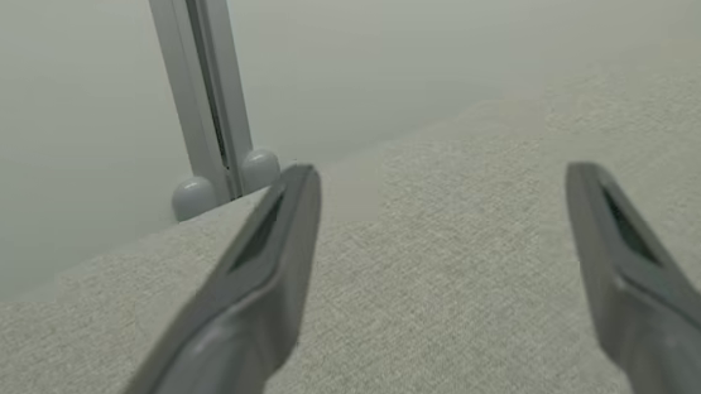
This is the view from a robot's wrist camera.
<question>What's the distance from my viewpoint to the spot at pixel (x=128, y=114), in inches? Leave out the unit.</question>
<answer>22.5</answer>
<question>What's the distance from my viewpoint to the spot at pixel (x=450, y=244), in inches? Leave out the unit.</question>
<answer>10.5</answer>
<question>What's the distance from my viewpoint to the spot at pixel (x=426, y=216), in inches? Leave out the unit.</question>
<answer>11.5</answer>
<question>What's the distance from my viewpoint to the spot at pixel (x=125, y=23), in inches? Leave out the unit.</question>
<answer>21.1</answer>
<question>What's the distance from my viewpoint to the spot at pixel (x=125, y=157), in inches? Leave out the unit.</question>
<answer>23.1</answer>
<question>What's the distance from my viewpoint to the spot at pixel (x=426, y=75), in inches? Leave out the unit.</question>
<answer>29.1</answer>
